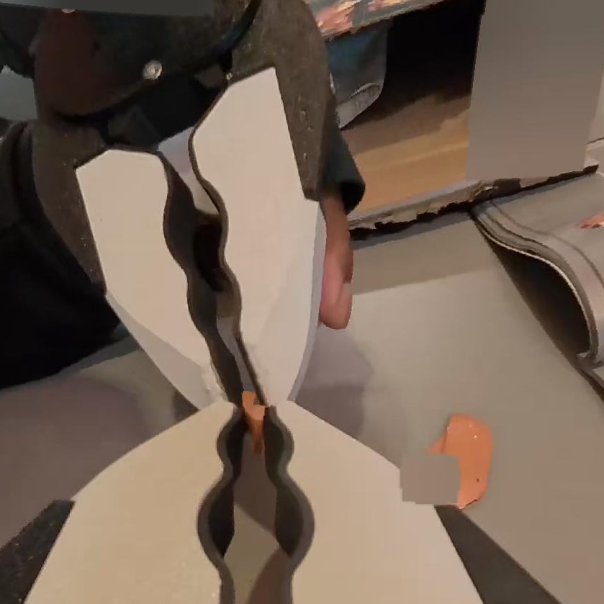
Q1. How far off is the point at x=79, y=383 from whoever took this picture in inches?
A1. ~13.3 in

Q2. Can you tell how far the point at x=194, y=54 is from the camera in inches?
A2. ~7.1 in

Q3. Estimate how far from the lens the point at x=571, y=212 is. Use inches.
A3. ~11.6 in

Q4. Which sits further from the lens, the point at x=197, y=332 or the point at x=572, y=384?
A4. the point at x=572, y=384

